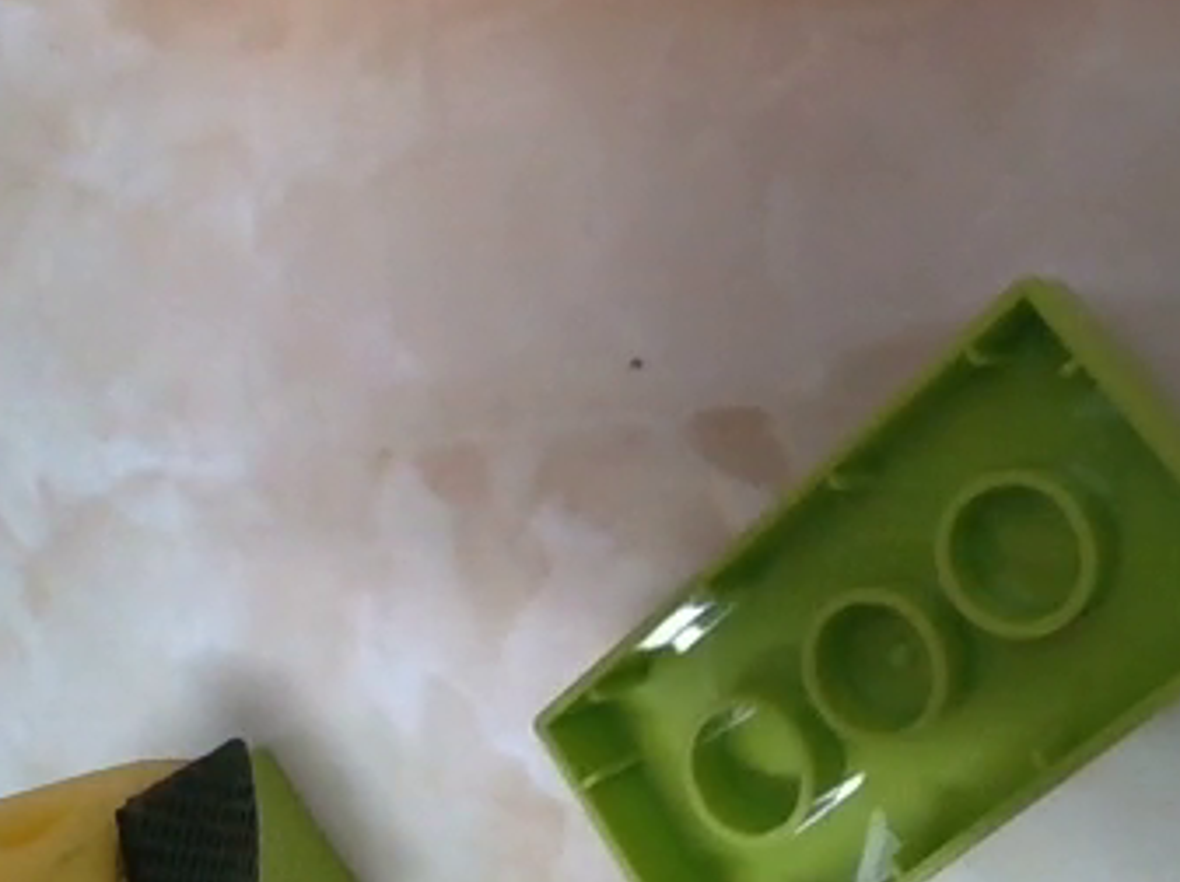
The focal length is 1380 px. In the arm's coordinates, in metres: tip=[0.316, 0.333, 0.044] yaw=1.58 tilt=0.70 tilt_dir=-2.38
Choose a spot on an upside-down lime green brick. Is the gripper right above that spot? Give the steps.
Upside-down lime green brick: at (919, 645)
Spot straight below the gripper: (940, 742)
Offset right in the image ≈ -0.002 m
Offset up in the image ≈ 0.008 m
Image right, in the arm's axes = (cos(yaw), sin(yaw)) = (cos(1.58), sin(1.58)) = (-0.009, 1.000)
Image up, in the arm's axes = (-sin(yaw), cos(yaw)) = (-1.000, -0.009)
Move = offset right × image right + offset up × image up = -0.002 × (-0.009, 1.000) + 0.008 × (-1.000, -0.009) = (-0.008, -0.002) m
Target = tip + move = (0.316, 0.333) + (-0.008, -0.002) = (0.308, 0.331) m
Distance to move = √((-0.008)² + (-0.002)²) = 0.008 m
Lined up (within 0.02 m)? 0.008 < 0.02, so yes
